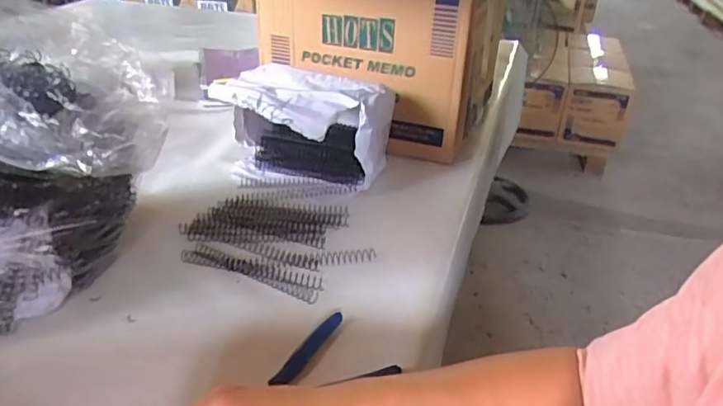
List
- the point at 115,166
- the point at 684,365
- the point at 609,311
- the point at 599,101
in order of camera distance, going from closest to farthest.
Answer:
the point at 684,365 → the point at 115,166 → the point at 609,311 → the point at 599,101

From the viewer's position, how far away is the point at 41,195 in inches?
17.75

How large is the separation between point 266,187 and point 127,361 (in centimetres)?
28.8

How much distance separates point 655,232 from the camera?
2138 mm

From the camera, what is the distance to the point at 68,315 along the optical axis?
0.500 m

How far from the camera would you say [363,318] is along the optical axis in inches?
19.80

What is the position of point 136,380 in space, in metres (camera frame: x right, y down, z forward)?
(-0.178, 0.141, 0.438)

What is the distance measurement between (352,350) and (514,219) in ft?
5.419

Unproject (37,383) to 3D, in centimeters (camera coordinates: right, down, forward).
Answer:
(-25.6, 14.3, 43.8)

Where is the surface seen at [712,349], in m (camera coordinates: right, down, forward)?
(0.163, 0.068, 0.257)

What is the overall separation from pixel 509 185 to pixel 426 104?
148.3 cm

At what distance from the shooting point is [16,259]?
0.463m

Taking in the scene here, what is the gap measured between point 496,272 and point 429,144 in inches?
44.99

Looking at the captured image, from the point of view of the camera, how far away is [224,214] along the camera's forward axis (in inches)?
24.80

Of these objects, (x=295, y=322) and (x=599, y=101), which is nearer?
(x=295, y=322)

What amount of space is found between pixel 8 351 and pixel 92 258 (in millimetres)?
98

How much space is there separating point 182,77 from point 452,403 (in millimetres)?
846

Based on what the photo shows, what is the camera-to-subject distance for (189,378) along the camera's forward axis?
0.442m

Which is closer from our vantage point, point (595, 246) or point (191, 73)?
point (191, 73)

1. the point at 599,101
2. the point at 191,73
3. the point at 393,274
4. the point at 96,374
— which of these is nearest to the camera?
the point at 96,374

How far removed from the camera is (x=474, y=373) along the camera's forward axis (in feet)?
1.206

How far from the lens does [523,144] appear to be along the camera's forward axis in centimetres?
221.2

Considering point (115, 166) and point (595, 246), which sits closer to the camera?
point (115, 166)
